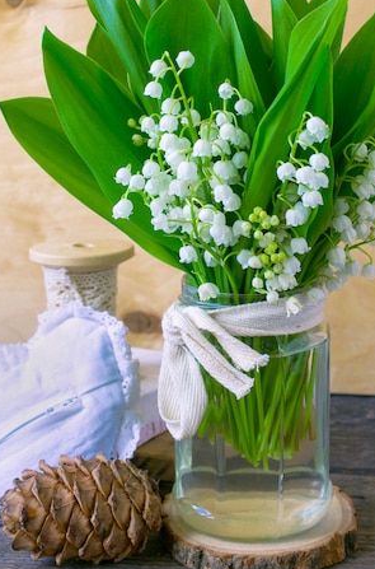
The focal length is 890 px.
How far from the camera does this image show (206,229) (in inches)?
21.3

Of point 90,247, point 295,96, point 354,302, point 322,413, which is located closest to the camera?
point 295,96

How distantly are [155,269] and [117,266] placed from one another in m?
0.10

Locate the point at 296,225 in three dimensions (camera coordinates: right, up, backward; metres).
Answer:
(0.06, 0.03, -0.52)

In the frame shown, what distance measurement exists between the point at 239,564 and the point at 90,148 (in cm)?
28

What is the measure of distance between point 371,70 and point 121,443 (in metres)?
0.35

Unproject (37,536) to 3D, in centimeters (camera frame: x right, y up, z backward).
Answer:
(-10, -16, -57)

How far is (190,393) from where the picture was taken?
0.57 m

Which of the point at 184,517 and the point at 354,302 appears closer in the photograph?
the point at 184,517

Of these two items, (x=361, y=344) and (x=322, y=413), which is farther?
(x=361, y=344)

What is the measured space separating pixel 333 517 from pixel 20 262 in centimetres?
53

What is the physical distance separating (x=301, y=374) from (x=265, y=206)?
0.41 ft

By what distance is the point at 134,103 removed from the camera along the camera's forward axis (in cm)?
56

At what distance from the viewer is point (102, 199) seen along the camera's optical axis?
0.60 metres

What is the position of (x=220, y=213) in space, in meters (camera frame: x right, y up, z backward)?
(0.02, 0.04, -0.51)

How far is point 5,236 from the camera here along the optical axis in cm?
102

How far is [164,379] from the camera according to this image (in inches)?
23.6

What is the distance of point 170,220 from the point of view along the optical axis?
1.74 feet

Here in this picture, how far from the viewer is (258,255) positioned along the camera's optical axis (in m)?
0.54

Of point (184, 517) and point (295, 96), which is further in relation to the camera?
point (184, 517)

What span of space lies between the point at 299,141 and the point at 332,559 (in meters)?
0.28

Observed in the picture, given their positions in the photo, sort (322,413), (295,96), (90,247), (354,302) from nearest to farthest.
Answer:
1. (295,96)
2. (322,413)
3. (90,247)
4. (354,302)

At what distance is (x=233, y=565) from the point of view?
22.7 inches
